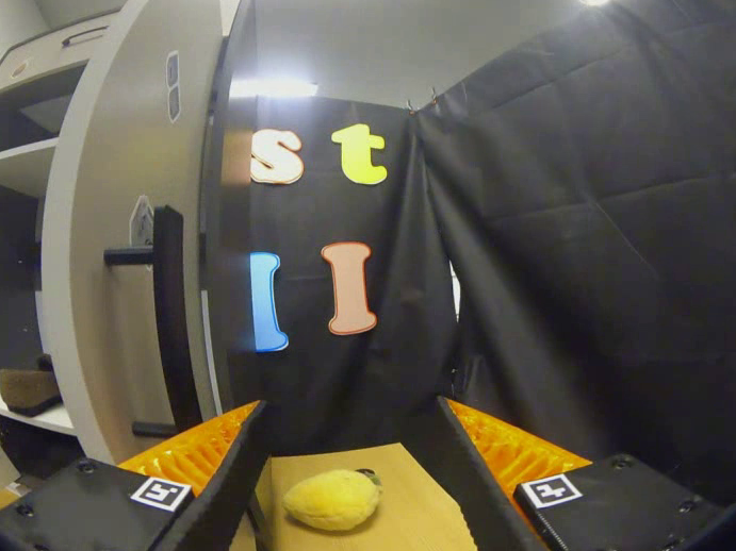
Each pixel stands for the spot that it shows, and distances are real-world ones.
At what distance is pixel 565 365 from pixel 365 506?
0.552 meters

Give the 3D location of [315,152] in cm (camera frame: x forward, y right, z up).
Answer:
(108.8, -17.6, 47.8)

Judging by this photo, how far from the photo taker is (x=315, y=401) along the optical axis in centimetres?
99.4

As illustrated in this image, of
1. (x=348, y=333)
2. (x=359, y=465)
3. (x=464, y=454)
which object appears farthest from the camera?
(x=348, y=333)

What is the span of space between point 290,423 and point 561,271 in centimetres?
90.4

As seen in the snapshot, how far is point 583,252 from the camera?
62.5 cm

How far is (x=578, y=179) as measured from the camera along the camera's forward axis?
0.613 metres

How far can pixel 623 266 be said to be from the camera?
53.3cm

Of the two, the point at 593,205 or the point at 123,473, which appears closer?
the point at 123,473

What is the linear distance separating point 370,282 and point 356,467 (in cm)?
64.4

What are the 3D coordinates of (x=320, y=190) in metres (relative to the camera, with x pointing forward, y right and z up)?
(1.070, -0.155, 0.313)

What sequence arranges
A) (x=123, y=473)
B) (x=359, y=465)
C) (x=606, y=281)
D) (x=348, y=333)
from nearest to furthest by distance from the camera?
(x=123, y=473)
(x=606, y=281)
(x=359, y=465)
(x=348, y=333)

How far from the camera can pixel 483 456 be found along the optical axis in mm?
92

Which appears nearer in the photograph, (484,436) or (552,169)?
(484,436)

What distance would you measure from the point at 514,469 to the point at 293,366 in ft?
3.159

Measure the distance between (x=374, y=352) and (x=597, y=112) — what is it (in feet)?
3.245

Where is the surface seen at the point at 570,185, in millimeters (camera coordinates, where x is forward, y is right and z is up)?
(637, 453, 221)

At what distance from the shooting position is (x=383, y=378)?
107.1 cm

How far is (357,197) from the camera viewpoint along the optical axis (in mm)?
1110

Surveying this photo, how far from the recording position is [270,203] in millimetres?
1002

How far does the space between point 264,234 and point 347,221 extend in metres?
0.273

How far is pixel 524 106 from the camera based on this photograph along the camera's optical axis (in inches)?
28.57

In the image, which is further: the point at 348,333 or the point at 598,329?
the point at 348,333
